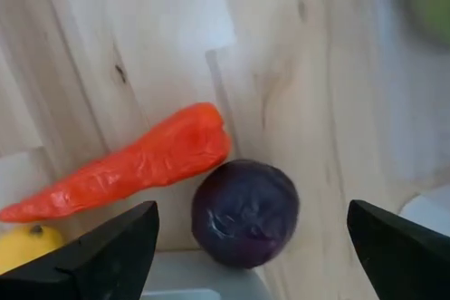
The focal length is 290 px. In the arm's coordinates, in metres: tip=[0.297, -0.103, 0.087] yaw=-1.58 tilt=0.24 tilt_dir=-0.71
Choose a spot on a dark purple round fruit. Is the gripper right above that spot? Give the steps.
Dark purple round fruit: pixel (244, 213)
Where the gripper would land: (232, 184)
Offset right in the image ≈ 0.006 m
Offset up in the image ≈ -0.014 m
Image right, in the arm's axes = (cos(yaw), sin(yaw)) = (cos(-1.58), sin(-1.58)) = (-0.009, -1.000)
Image up, in the arm's axes = (-sin(yaw), cos(yaw)) = (1.000, -0.009)
Move = offset right × image right + offset up × image up = 0.006 × (-0.009, -1.000) + (-0.014) × (1.000, -0.009) = (-0.014, -0.006) m
New position = tip + move = (0.297, -0.103) + (-0.014, -0.006) = (0.283, -0.109) m
Length of the move = √((-0.014)² + (-0.006)²) = 0.015 m
Lined up (within 0.02 m)? 0.015 < 0.02, so yes
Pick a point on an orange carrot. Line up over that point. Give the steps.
Orange carrot: pixel (122, 163)
Where the gripper would land: (232, 184)
Offset right in the image ≈ -0.057 m
Offset up in the image ≈ 0.010 m
Image right, in the arm's axes = (cos(yaw), sin(yaw)) = (cos(-1.58), sin(-1.58)) = (-0.009, -1.000)
Image up, in the arm's axes = (-sin(yaw), cos(yaw)) = (1.000, -0.009)
Move = offset right × image right + offset up × image up = -0.057 × (-0.009, -1.000) + 0.010 × (1.000, -0.009) = (0.011, 0.057) m
New position = tip + move = (0.297, -0.103) + (0.011, 0.057) = (0.308, -0.046) m
Length of the move = √(0.011² + 0.057²) = 0.058 m
Lined up before moving (within 0.02 m)? 0.058 ≥ 0.02, so no
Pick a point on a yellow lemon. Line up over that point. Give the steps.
Yellow lemon: pixel (19, 249)
Where the gripper would land: (232, 184)
Offset right in the image ≈ -0.114 m
Offset up in the image ≈ -0.036 m
Image right, in the arm's axes = (cos(yaw), sin(yaw)) = (cos(-1.58), sin(-1.58)) = (-0.009, -1.000)
Image up, in the arm's axes = (-sin(yaw), cos(yaw)) = (1.000, -0.009)
Move = offset right × image right + offset up × image up = -0.114 × (-0.009, -1.000) + (-0.036) × (1.000, -0.009) = (-0.035, 0.114) m
New position = tip + move = (0.297, -0.103) + (-0.035, 0.114) = (0.262, 0.011) m
Length of the move = √((-0.035)² + 0.114²) = 0.119 m
Lined up before moving (within 0.02 m)? 0.119 ≥ 0.02, so no
